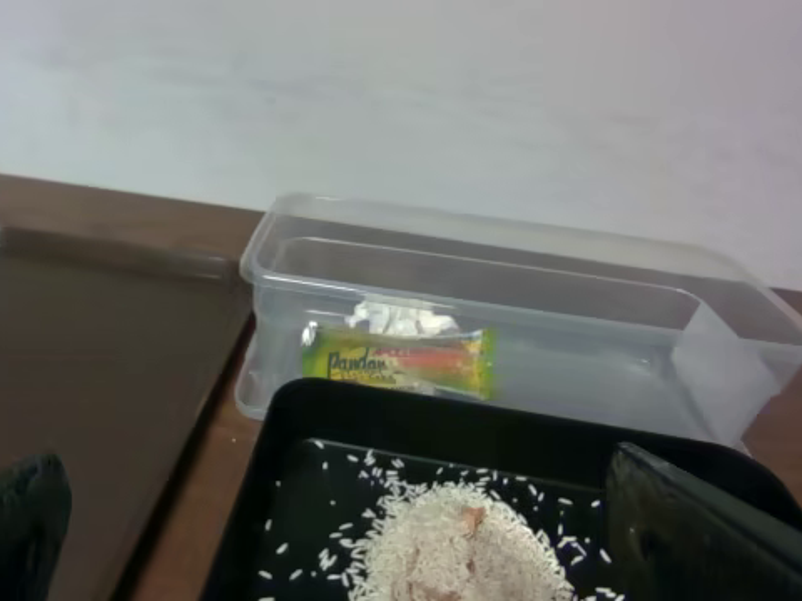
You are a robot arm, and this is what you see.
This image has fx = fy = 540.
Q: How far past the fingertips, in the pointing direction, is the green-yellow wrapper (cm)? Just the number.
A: 23.8
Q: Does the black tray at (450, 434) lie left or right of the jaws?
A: right
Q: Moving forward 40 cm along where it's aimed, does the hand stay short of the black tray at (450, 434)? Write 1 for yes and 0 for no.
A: 0
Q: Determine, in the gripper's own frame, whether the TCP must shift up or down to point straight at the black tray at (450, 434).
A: down
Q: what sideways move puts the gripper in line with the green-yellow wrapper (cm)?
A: right by 7.2
